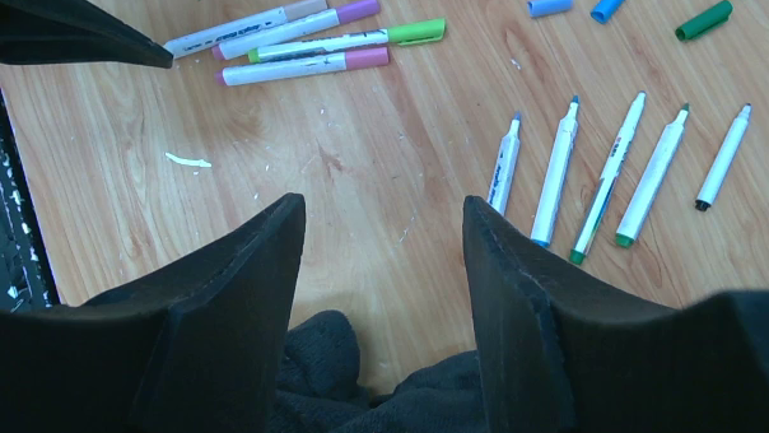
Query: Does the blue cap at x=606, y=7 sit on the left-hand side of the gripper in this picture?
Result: no
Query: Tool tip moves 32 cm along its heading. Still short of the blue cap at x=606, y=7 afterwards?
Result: no
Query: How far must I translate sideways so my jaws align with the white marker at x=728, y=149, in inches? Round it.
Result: right 9
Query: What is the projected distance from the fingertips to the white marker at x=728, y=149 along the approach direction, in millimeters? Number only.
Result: 134
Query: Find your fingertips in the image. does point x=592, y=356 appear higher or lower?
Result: lower
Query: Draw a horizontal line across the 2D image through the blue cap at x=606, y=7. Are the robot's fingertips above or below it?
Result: below
